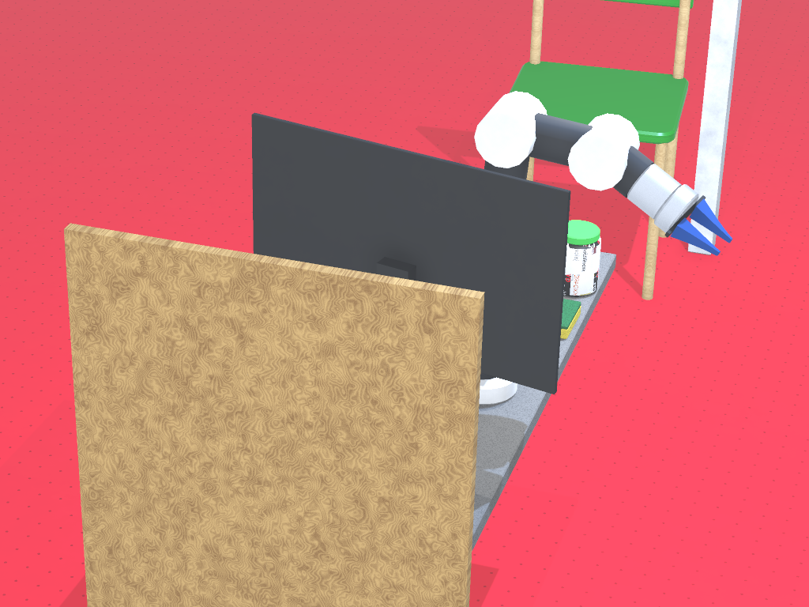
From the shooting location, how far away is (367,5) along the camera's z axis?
696.9cm

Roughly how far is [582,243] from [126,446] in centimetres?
97.2

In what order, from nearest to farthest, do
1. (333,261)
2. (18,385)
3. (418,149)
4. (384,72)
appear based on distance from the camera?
(333,261) < (18,385) < (418,149) < (384,72)

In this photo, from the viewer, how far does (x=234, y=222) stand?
5351mm

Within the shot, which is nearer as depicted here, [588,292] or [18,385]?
[588,292]

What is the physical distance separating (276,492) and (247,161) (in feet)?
9.814

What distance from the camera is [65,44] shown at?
6.541 meters

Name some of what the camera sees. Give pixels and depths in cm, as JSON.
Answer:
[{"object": "monitor", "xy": [421, 231], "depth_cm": 293.2}]

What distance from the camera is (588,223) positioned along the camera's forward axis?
3488mm

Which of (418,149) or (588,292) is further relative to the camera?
(418,149)

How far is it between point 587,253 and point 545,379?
0.569 meters

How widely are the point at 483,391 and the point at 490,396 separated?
1.5 cm

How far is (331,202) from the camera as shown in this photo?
2.995m

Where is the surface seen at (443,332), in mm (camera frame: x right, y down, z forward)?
(52, 38, 2615)

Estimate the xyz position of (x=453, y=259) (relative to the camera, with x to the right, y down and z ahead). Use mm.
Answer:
(73, -65, 2923)

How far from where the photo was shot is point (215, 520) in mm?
2877

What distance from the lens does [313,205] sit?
301.5 cm

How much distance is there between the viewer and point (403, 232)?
2949mm
